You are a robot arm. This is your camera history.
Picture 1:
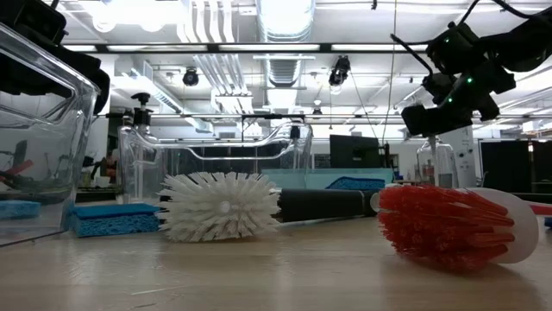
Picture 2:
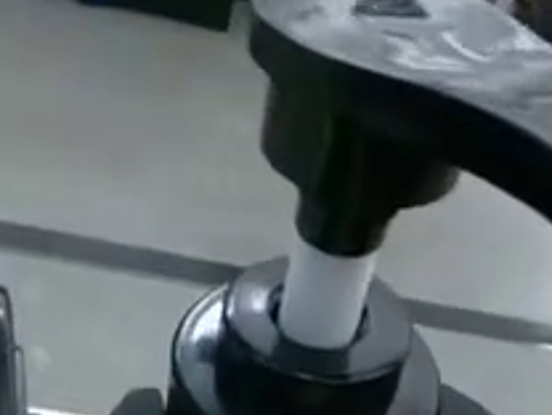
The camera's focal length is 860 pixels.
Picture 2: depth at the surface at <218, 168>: 195cm.
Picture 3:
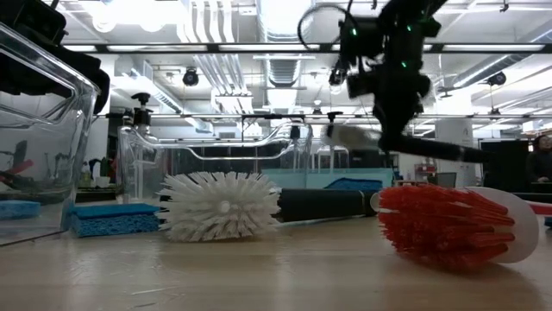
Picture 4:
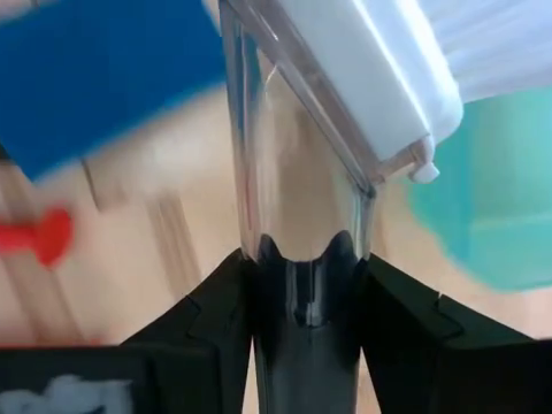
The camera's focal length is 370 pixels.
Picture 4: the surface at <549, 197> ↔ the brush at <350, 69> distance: 20cm.
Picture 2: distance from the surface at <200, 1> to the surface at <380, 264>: 100cm.
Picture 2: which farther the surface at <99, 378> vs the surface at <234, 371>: The surface at <99, 378>.
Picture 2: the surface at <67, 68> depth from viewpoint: 215cm.
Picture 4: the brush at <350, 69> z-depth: 7cm.
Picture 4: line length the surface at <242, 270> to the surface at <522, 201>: 19cm.
